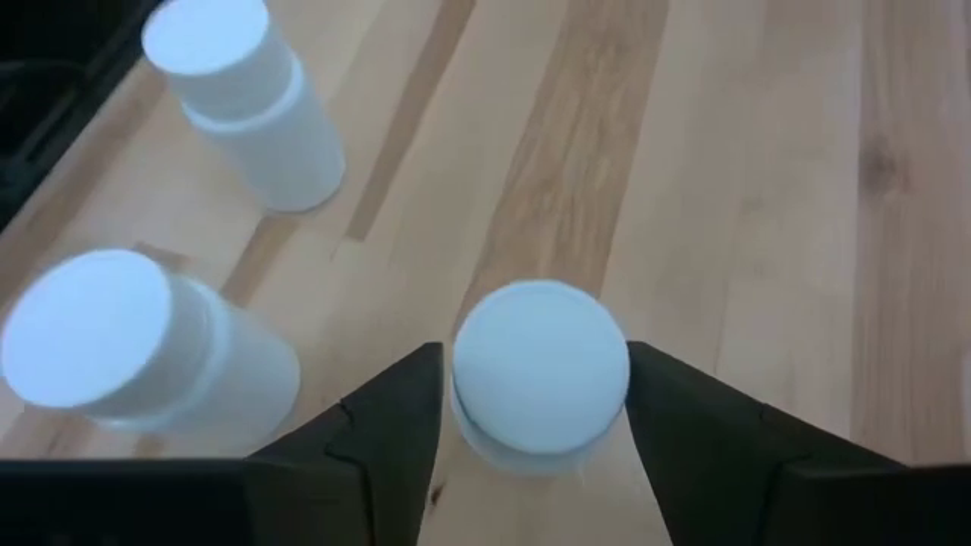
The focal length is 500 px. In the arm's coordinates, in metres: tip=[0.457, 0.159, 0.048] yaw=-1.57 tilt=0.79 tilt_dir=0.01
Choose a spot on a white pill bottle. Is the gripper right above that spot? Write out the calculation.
White pill bottle: at (542, 372)
Going straight down, the gripper lands at: (533, 360)
Offset right in the picture: about 0.001 m
Offset up in the picture: about -0.006 m
Picture right, in the arm's axes = (cos(yaw), sin(yaw)) = (cos(-1.57), sin(-1.57)) = (0.001, -1.000)
Picture up, in the arm's axes = (-sin(yaw), cos(yaw)) = (1.000, 0.001)
Move = offset right * picture right + offset up * picture up = 0.001 * (0.001, -1.000) + (-0.006) * (1.000, 0.001) = (-0.006, -0.001) m
Goal = tip + move = (0.457, 0.159) + (-0.006, -0.001) = (0.451, 0.158) m
Length of the move = sqrt((-0.006)^2 + (-0.001)^2) = 0.006 m
Lined up (within 0.02 m)? 0.006 < 0.02, so yes
